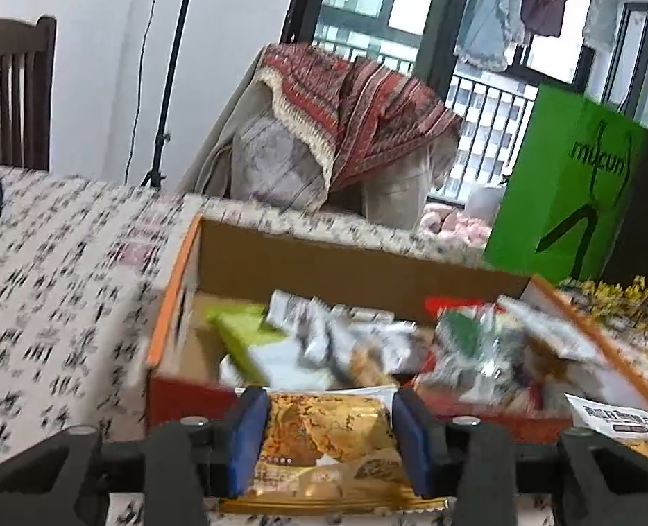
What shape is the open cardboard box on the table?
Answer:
Rectangular
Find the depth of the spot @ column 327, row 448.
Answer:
Approximately 130 millimetres.
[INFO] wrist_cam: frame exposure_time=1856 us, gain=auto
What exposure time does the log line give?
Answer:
1856 us
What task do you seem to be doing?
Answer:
Moving snack packets into or out of a box
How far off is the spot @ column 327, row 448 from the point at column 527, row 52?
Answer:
Approximately 4033 millimetres.
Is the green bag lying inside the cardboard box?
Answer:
No, it's behind the box
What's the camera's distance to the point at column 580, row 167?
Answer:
Approximately 611 millimetres.
